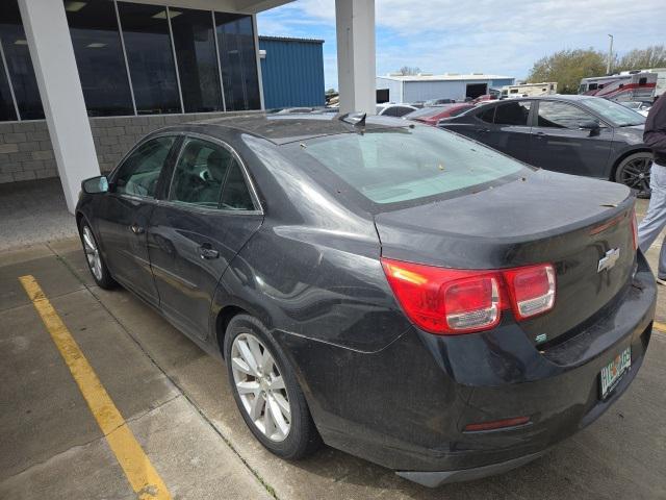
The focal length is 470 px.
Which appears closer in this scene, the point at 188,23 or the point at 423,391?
the point at 423,391

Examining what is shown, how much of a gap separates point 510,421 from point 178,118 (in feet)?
38.0

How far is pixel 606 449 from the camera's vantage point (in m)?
2.24

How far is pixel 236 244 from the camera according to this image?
2.25m

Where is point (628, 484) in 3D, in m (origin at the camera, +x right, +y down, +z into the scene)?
(1.28, 1.02, 2.04)

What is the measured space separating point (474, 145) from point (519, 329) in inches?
67.3

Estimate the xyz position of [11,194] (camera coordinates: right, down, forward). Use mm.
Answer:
(-5887, -1021, 8586)

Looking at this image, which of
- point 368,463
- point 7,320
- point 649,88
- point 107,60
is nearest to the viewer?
point 368,463

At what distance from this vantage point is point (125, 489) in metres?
2.14

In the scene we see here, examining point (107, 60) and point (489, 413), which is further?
point (107, 60)

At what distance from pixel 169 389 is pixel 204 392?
0.24m

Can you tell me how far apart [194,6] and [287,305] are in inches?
448

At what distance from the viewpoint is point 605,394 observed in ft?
6.09

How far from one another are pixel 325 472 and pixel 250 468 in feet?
1.18

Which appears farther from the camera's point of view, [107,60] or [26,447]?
[107,60]

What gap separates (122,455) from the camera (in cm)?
234

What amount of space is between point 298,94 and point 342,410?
15633 millimetres

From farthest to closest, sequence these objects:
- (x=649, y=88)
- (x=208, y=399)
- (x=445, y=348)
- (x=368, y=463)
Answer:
(x=649, y=88) → (x=208, y=399) → (x=368, y=463) → (x=445, y=348)

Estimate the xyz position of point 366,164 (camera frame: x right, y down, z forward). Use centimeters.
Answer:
(17, -44, 237)

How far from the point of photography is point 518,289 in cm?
159

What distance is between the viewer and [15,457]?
2371 mm

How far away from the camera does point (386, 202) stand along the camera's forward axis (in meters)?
2.00

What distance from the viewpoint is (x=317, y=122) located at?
2.84m
